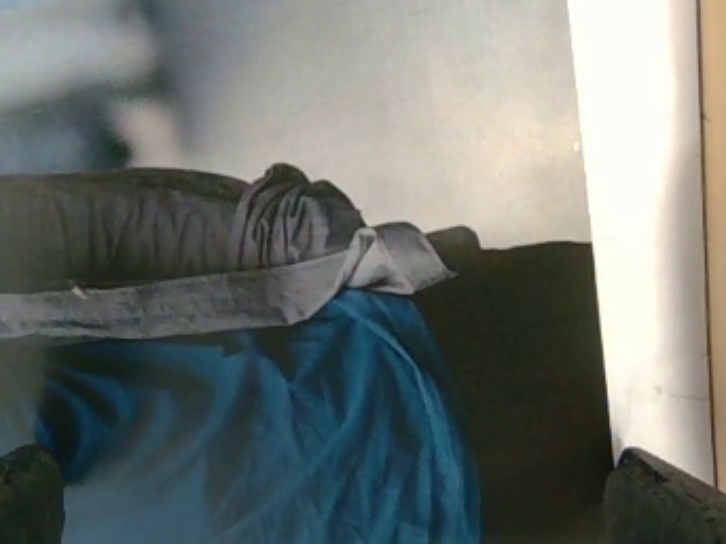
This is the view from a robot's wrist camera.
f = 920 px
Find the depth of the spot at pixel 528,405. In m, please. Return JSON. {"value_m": 0.144}
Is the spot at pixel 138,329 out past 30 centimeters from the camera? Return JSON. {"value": false}
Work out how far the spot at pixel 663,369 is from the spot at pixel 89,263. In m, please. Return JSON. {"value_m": 0.088}
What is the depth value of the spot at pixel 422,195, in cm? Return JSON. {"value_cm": 13.1}
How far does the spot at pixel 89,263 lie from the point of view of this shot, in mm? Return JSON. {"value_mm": 134}
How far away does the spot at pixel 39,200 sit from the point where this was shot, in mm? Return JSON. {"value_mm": 130}
